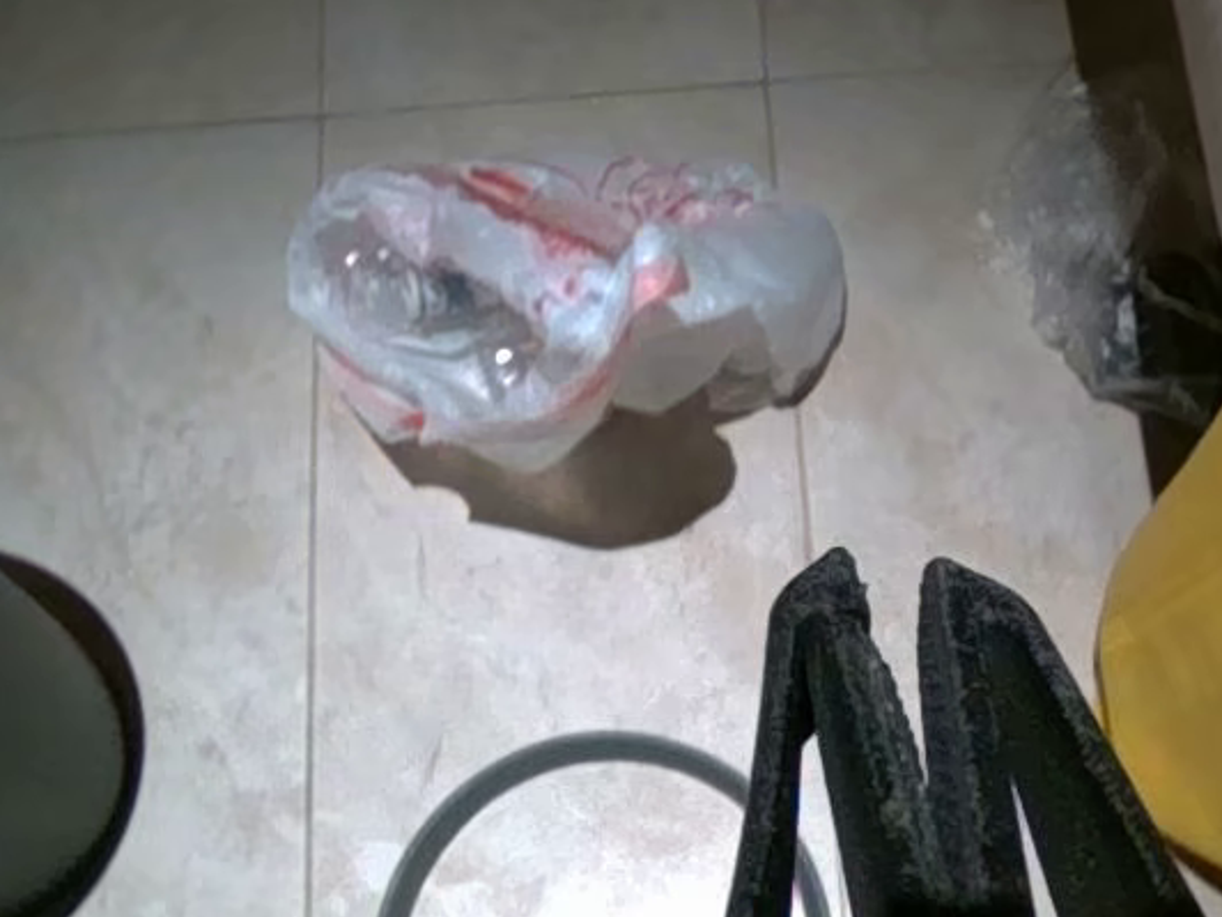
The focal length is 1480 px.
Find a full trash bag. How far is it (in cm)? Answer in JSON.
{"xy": [559, 302], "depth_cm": 72.6}
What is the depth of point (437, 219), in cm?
80.9
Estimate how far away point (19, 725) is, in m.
0.72
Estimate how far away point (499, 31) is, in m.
1.04
